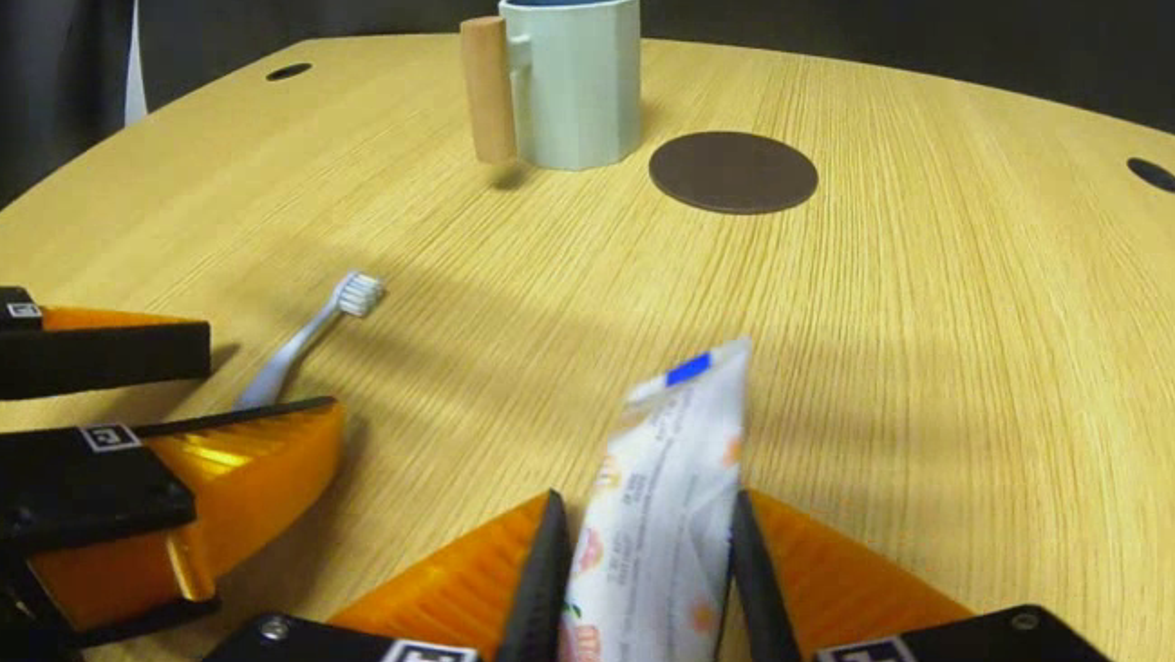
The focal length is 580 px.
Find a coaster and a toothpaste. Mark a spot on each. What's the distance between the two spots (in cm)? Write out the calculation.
Coaster: at (734, 172), depth ≈ 31.8 cm
Toothpaste: at (648, 601), depth ≈ 10.5 cm
Gap across the image ≈ 14.6 cm
Depth gap = 31.8 - 10.5 = 21.3 cm
Straight-line distance = sqrt(gap across the image^2 + depth gap^2) = sqrt(14.6^2 + 21.3^2) = 25.8 cm
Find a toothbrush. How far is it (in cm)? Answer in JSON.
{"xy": [358, 297], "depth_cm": 22.6}
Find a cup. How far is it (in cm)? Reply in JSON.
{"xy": [570, 73], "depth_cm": 28.2}
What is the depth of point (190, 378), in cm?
18.3
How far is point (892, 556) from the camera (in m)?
0.14
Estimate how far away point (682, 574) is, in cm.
11.4
